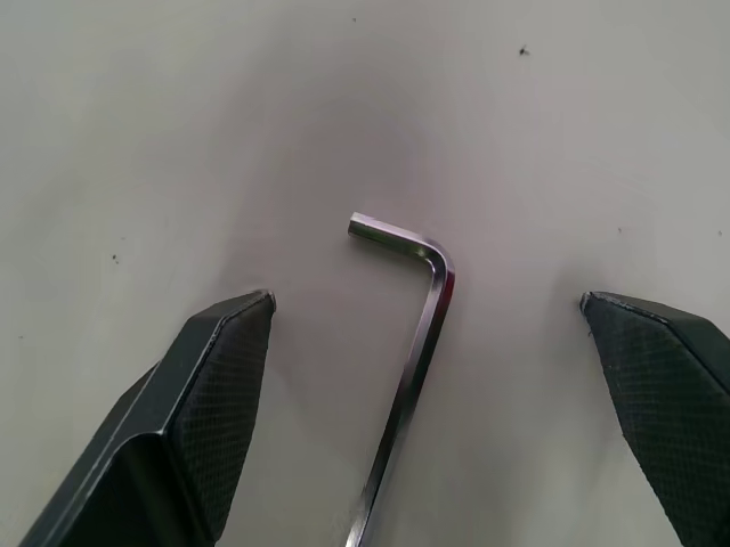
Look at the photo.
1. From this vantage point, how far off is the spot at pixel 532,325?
Roughly 4.0 inches from the viewpoint.
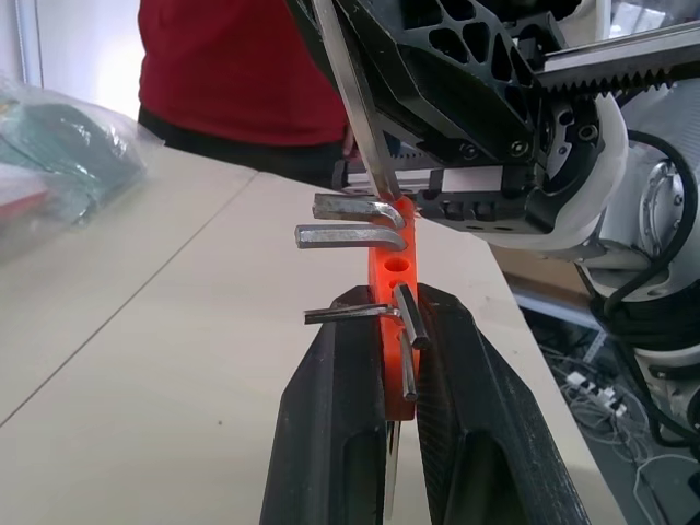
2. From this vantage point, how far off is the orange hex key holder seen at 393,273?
Roughly 3.3 inches from the viewpoint.
